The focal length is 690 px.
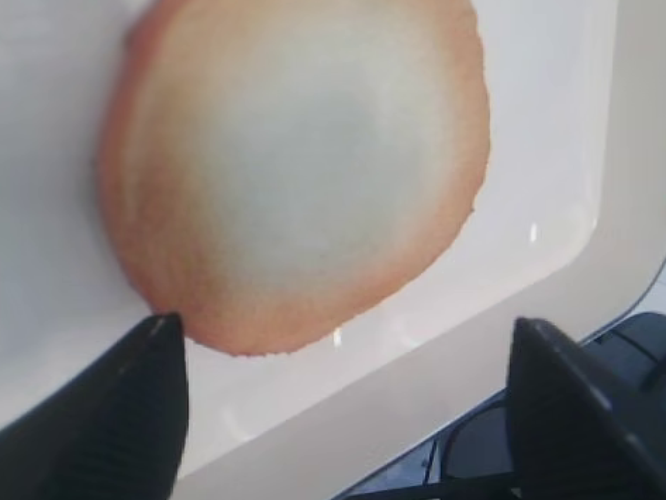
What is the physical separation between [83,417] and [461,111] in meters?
0.115

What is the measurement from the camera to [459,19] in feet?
0.514

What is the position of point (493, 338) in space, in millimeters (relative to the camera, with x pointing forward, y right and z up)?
(228, 52, -29)

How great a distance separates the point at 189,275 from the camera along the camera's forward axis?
0.141 meters

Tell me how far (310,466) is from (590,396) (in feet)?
0.380

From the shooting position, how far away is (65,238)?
0.470 feet

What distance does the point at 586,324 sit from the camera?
235mm

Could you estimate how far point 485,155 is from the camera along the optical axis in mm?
178

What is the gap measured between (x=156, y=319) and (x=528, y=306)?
0.156 m

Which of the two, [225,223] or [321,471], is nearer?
[225,223]

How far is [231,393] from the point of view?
7.30 inches

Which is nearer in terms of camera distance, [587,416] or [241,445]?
[587,416]

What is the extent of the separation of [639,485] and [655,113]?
0.589 feet

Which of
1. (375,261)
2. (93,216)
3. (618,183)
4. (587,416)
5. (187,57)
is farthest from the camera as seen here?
(618,183)

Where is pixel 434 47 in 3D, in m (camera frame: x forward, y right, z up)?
(0.155, 0.023, 0.047)

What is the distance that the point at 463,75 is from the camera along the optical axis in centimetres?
16.4

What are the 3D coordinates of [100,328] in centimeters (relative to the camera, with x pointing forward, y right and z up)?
(15.7, -5.1, -1.7)

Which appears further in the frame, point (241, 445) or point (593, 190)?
point (593, 190)

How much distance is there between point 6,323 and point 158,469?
0.058m

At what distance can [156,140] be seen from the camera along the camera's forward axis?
0.420 feet

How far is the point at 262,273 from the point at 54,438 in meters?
0.073

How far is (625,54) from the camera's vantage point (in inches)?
8.65

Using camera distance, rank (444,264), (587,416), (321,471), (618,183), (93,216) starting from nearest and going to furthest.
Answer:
(587,416) < (93,216) < (321,471) < (444,264) < (618,183)
